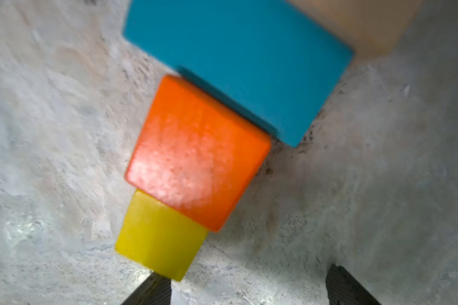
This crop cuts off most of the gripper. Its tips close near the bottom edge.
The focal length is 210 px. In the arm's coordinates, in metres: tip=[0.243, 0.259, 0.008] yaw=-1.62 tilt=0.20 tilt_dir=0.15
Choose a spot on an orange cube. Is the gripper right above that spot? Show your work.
Orange cube: pixel (201, 150)
Going straight down, the gripper lands at: (248, 284)
Gap right in the picture ≈ -0.011 m
Gap up in the picture ≈ 0.066 m
Picture right, in the arm's axes = (cos(yaw), sin(yaw)) = (cos(-1.62), sin(-1.62)) = (-0.049, -0.999)
Picture up, in the arm's axes = (-sin(yaw), cos(yaw)) = (0.999, -0.049)
Move = gap right × picture right + gap up × picture up = -0.011 × (-0.049, -0.999) + 0.066 × (0.999, -0.049) = (0.066, 0.008) m
Goal = tip + move = (0.243, 0.259) + (0.066, 0.008) = (0.309, 0.267) m
Length of the move = √(0.066² + 0.008²) = 0.066 m
Lined up (within 0.02 m)? 0.066 ≥ 0.02, so no
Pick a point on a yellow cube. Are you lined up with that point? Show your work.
Yellow cube: pixel (161, 238)
Going straight down, the gripper lands at: (248, 284)
Gap right in the picture ≈ -0.031 m
Gap up in the picture ≈ 0.035 m
Picture right, in the arm's axes = (cos(yaw), sin(yaw)) = (cos(-1.62), sin(-1.62)) = (-0.049, -0.999)
Picture up, in the arm's axes = (-sin(yaw), cos(yaw)) = (0.999, -0.049)
Move = gap right × picture right + gap up × picture up = -0.031 × (-0.049, -0.999) + 0.035 × (0.999, -0.049) = (0.036, 0.029) m
Goal = tip + move = (0.243, 0.259) + (0.036, 0.029) = (0.279, 0.288) m
Length of the move = √(0.036² + 0.029²) = 0.046 m
Lined up (within 0.02 m)? 0.046 ≥ 0.02, so no
